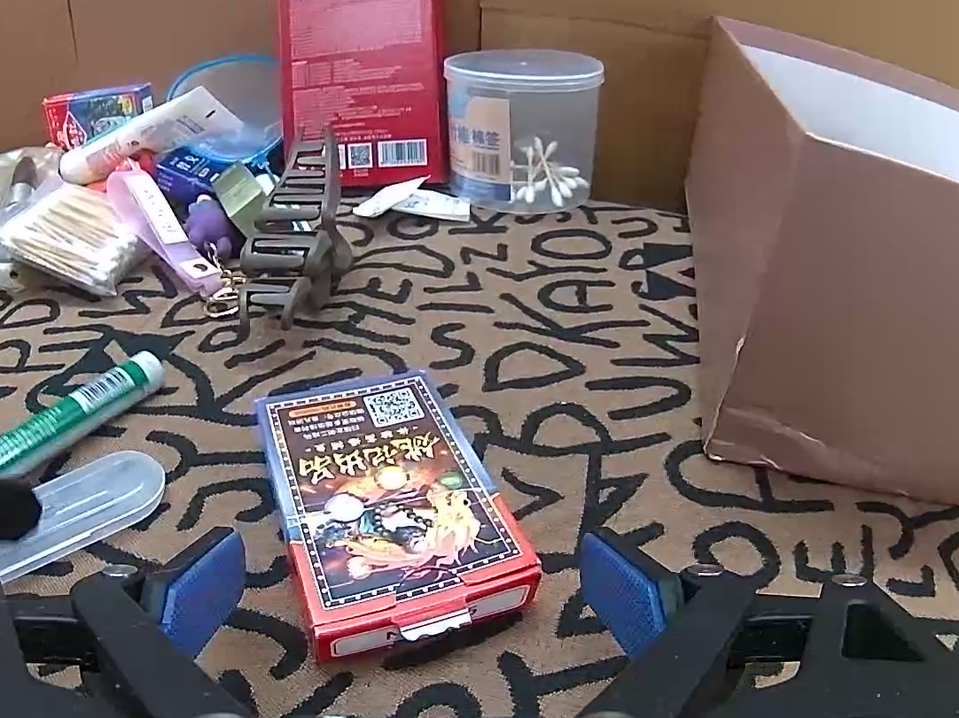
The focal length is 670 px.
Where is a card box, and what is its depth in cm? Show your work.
Position in the image: (390, 505)
Opposite edges: (285, 533), (492, 480)
Size in pixels = sqrt((492 - 285)**2 + (533 - 480)**2) = 214 px
Physical size ~ 5.8 cm
Depth = focal length * physical size / size in pixels = 670 * 5.8 / 214 = 18.2 cm
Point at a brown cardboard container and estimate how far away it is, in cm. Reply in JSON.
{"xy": [886, 302], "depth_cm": 15.7}
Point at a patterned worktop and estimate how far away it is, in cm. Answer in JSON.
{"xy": [576, 337], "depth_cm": 27.6}
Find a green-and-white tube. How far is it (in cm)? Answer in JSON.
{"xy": [80, 408], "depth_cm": 21.7}
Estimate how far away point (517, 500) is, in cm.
20.1
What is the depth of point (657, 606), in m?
0.092
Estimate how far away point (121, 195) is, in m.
0.331
